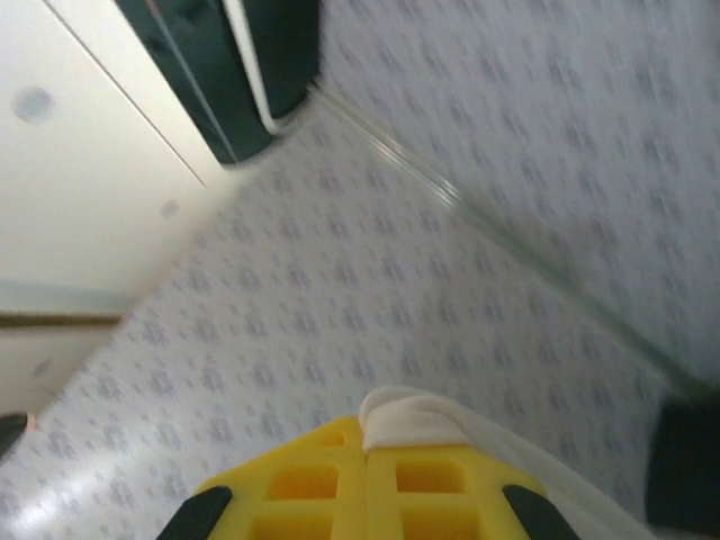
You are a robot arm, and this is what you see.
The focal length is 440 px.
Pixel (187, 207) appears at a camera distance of 107.2in.
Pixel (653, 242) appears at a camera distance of 22.9in.
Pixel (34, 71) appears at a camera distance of 58.2in.
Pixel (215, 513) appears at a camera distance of 2.3in.
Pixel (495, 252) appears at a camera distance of 32.8in.
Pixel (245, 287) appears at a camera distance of 30.8in.
